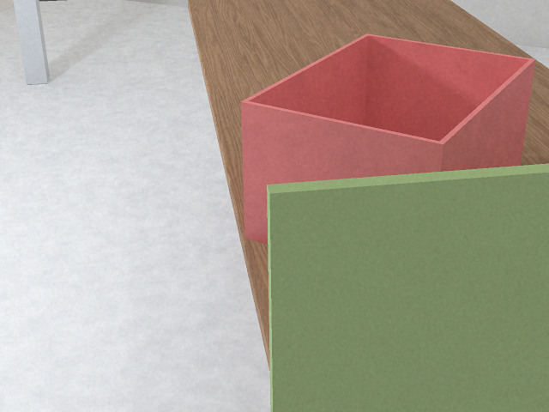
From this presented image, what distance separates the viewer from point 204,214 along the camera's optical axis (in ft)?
9.22

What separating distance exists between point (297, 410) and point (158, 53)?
3786mm

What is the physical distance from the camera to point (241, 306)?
91.04 inches

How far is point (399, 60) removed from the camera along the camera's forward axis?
142.2cm

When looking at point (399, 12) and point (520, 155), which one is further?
point (399, 12)

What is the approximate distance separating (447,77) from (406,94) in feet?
0.28

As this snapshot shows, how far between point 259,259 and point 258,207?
0.257 ft

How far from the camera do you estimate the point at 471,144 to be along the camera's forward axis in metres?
1.11

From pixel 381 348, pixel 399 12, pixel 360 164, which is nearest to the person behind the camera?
pixel 381 348

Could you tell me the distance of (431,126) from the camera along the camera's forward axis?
1.44 meters

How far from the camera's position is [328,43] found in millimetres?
2162

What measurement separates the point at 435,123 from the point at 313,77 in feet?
0.88

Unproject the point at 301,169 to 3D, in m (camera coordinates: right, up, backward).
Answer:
(0.038, 0.051, -1.133)

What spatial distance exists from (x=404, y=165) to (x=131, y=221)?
1.85 metres

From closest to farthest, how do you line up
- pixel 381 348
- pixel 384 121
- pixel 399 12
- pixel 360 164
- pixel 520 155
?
pixel 381 348
pixel 360 164
pixel 520 155
pixel 384 121
pixel 399 12

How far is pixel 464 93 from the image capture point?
1382 millimetres

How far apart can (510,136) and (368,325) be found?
1.788 feet

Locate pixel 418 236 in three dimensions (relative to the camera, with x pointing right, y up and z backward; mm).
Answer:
(147, -31, -831)

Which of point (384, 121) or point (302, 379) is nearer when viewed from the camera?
point (302, 379)

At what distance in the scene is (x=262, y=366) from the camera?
2.07 m

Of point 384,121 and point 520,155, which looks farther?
point 384,121

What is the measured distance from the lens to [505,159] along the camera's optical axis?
1289mm

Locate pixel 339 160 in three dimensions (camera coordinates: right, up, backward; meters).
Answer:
(0.087, 0.062, -1.093)
